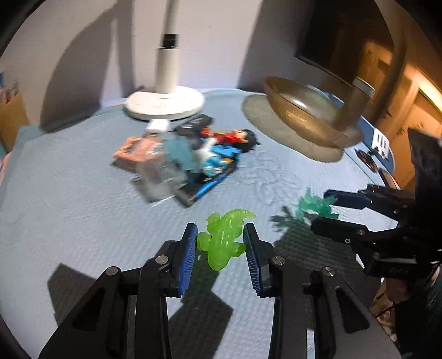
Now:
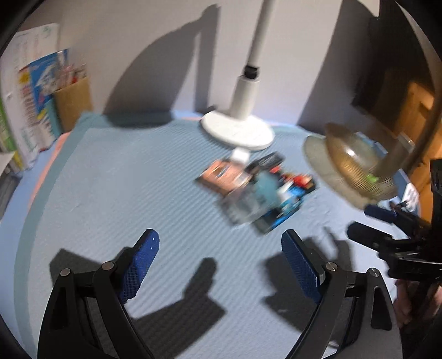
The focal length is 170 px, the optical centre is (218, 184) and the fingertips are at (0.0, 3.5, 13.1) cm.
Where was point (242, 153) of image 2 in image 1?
[161, 123]
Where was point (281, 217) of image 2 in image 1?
[208, 183]
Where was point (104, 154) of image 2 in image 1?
[36, 162]
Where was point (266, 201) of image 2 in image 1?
[182, 166]
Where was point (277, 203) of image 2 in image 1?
[196, 166]
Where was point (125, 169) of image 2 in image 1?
[52, 170]
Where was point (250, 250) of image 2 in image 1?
[173, 229]
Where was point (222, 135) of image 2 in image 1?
[145, 111]
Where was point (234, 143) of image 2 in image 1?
[158, 116]
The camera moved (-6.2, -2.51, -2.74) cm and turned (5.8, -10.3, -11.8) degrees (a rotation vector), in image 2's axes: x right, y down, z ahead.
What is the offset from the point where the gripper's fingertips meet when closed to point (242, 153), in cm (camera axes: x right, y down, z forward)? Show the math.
Match in image 1: (161, 123)
Lens distortion: too large to triangulate
Depth by eye: about 26.4 cm
Right of the camera = (x - centre x) * depth / focal length = (242 - 218) * 26.4 / 170 = 3.7 cm
Down from the camera = (y - centre y) * depth / focal length = (153 - 184) * 26.4 / 170 = -4.8 cm
From the fingertips = (right, down, depth) - fingertips = (3.7, -4.8, 26.4) - (0.0, 3.5, 13.1) = (3.7, -8.3, 13.3) cm
Between the fingers? no
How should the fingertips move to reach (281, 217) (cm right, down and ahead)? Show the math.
Match in image 1: (208, 183)
Lens distortion: too large to triangulate
Depth by eye: about 20.9 cm
Right of the camera: about 8.2 cm
Down from the camera: about 4.3 cm
From the fingertips = (right, down, depth) - fingertips = (8.2, 4.3, 20.9) - (0.0, 3.5, 13.1) = (8.2, 0.8, 7.8) cm
Between the fingers? no
